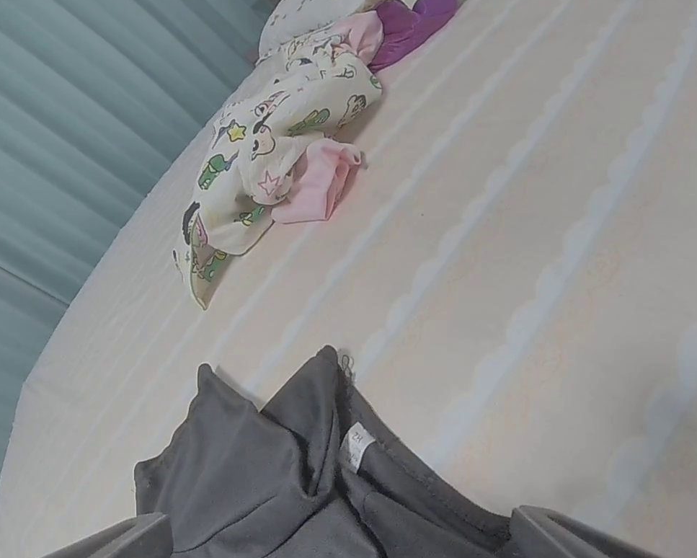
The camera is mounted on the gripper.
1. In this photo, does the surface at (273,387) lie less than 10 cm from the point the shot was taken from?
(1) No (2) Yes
1
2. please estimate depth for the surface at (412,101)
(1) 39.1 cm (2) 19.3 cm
1
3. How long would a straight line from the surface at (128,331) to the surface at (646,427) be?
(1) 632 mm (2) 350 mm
1
